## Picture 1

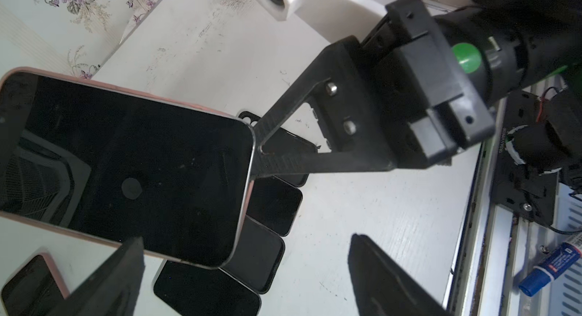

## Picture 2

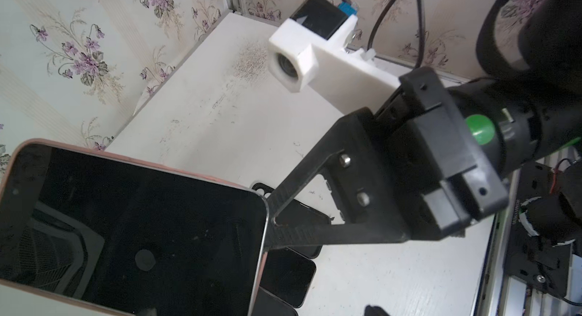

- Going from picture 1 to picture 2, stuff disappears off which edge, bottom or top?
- bottom
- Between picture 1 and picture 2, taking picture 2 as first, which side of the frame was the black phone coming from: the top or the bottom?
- the bottom
